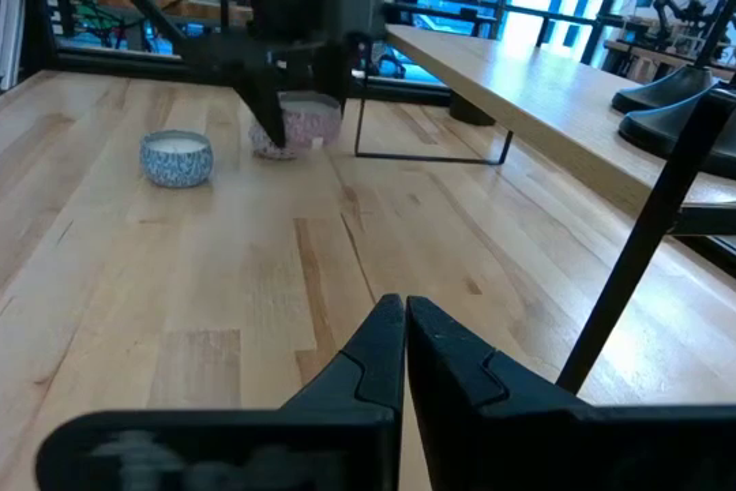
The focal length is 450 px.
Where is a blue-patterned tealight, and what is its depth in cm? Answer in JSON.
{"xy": [175, 150], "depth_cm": 37.9}
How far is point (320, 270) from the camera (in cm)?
32.4
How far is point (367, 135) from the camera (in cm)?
59.6
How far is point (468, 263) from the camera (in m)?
0.363
